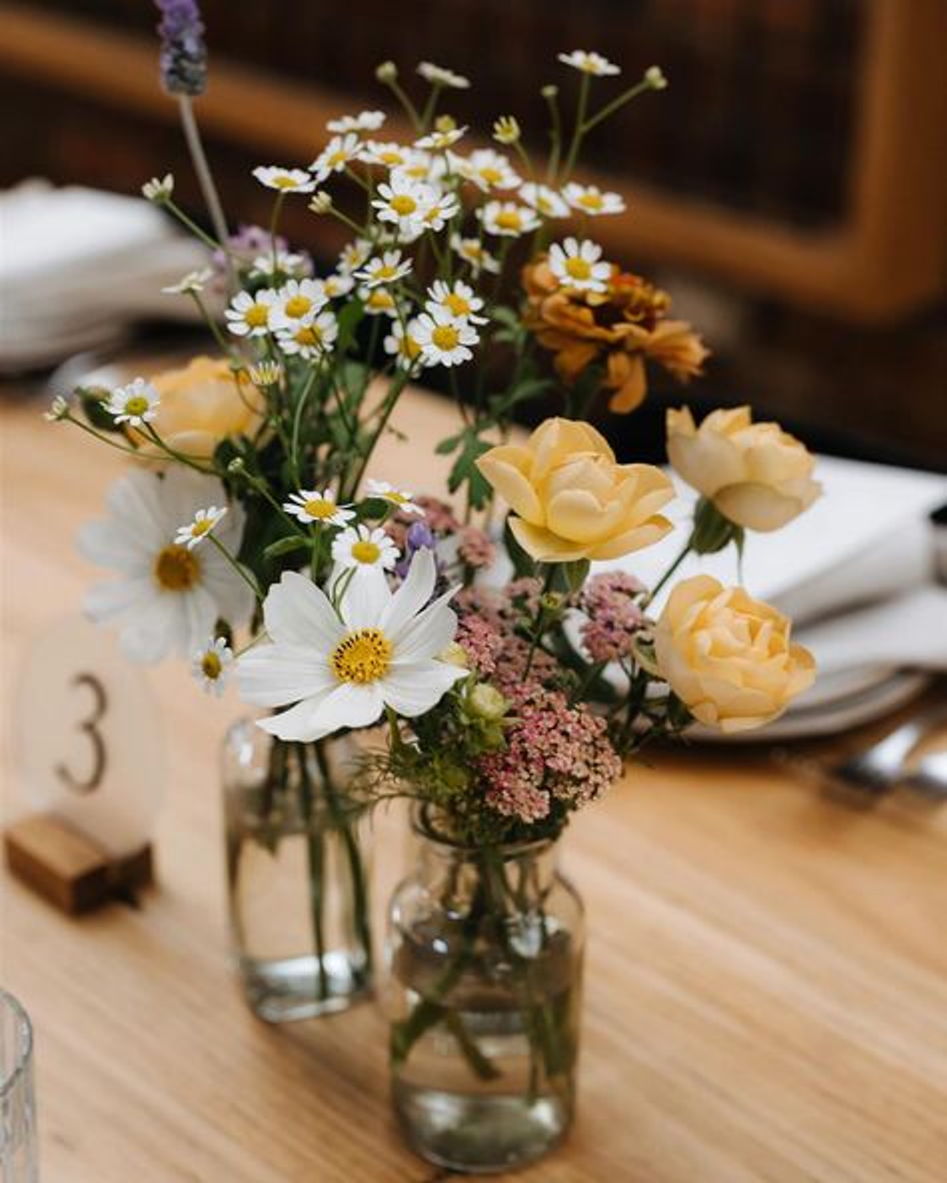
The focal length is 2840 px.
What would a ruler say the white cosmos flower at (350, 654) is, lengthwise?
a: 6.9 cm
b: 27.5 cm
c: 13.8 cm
a
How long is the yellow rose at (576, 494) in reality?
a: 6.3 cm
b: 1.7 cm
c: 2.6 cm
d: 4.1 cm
a
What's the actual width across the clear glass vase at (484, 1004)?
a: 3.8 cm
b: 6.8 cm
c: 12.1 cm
b
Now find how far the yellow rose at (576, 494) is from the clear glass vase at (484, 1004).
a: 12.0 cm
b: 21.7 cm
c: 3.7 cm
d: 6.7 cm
b
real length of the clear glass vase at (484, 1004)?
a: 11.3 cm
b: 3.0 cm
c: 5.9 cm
a
